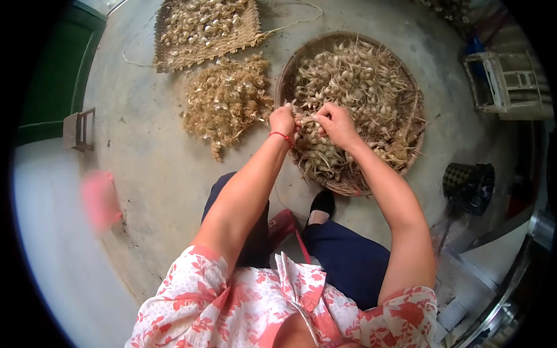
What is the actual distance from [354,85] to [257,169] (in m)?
0.416

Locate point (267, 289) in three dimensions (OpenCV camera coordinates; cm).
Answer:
(-2.8, 16.5, 21.1)

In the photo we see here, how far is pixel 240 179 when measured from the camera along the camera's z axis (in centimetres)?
31.6

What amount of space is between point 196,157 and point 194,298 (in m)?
0.544

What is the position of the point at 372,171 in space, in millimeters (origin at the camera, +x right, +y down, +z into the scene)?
(163, -1, 317)

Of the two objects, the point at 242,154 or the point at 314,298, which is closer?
the point at 314,298

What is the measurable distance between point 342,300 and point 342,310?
25 millimetres

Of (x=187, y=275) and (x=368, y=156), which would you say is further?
(x=368, y=156)

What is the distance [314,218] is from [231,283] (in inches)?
16.25

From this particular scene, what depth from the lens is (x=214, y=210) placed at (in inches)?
10.76

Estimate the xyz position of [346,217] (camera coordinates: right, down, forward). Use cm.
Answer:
(23.7, 18.3, 67.6)

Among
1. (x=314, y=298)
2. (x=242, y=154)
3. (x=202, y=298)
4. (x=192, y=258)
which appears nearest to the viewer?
(x=202, y=298)

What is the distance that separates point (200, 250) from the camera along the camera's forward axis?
0.204 meters

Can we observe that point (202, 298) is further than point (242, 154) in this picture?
No

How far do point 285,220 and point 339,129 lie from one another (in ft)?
0.925

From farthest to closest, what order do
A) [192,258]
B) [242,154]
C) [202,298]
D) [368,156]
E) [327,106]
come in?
[242,154] > [327,106] > [368,156] > [192,258] > [202,298]

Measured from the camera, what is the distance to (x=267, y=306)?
0.179m

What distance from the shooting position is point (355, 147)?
338 mm

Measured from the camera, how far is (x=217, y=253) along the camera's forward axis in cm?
21.6

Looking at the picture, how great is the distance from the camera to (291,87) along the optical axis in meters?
0.539

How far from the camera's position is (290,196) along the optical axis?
2.049 feet

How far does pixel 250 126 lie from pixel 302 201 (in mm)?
311

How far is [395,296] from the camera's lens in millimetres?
166
